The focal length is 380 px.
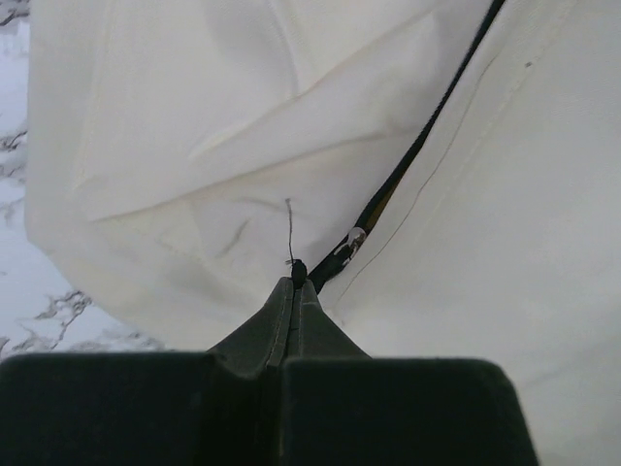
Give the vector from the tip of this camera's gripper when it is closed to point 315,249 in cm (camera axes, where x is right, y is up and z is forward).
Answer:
(0.8, 1.2, 5.9)

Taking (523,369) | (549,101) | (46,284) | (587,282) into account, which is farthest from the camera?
(46,284)

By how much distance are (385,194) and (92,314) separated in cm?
24.0

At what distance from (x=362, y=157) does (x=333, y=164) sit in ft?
0.05

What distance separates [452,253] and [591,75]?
0.336 ft

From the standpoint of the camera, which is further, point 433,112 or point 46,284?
point 46,284

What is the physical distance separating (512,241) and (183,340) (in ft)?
0.74

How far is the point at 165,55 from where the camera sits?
0.18 metres

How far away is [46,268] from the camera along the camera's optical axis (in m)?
0.28

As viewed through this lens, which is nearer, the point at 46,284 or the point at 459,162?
the point at 459,162

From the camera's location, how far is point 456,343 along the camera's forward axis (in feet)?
0.73

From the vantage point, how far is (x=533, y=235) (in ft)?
0.65

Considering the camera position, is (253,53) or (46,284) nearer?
(253,53)

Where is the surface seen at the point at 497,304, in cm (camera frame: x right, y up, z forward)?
(10.4, -3.8, 21.3)

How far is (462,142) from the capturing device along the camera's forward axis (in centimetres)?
19.2

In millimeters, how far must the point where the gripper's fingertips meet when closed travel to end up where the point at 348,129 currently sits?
83

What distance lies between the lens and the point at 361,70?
0.18 meters

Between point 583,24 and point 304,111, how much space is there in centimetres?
12.2

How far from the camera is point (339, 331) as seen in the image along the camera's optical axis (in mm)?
93

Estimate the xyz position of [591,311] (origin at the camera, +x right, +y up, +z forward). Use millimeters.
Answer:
(146, -39, 198)

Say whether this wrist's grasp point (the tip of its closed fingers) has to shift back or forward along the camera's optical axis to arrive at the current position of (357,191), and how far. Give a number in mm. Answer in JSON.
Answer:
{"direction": "forward", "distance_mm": 50}

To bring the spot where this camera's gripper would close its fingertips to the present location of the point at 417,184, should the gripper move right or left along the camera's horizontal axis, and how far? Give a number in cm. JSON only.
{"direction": "right", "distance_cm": 6.2}

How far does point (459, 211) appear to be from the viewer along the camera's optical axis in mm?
204

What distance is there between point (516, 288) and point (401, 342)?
7.1 cm

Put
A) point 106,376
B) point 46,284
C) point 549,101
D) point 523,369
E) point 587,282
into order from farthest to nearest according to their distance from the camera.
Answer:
point 46,284 > point 523,369 > point 587,282 > point 549,101 > point 106,376

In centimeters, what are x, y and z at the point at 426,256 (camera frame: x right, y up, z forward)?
(6.3, -1.1, 21.2)

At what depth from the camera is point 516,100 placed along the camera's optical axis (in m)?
0.18
